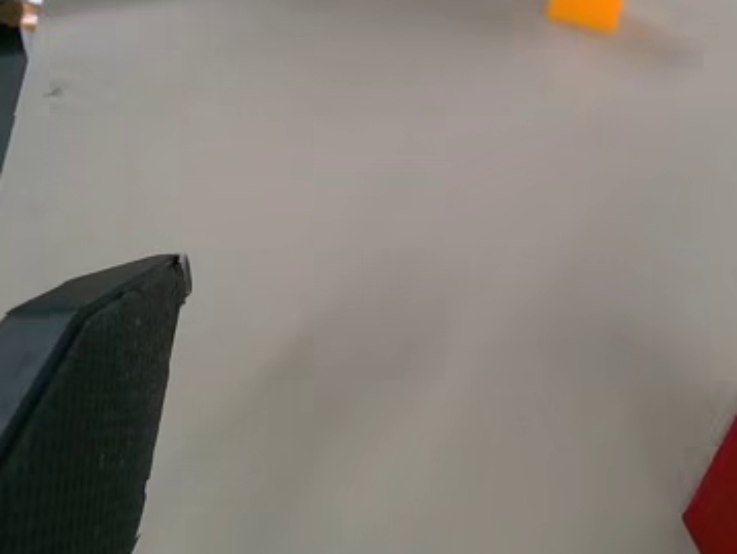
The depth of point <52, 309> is 8.0 cm.
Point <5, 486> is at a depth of 6.2 cm.
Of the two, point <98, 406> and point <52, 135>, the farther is point <52, 135>.
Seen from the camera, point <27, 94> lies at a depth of 29.4 cm.
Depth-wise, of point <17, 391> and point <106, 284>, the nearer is point <17, 391>.
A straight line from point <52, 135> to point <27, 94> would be 3.0 cm long.
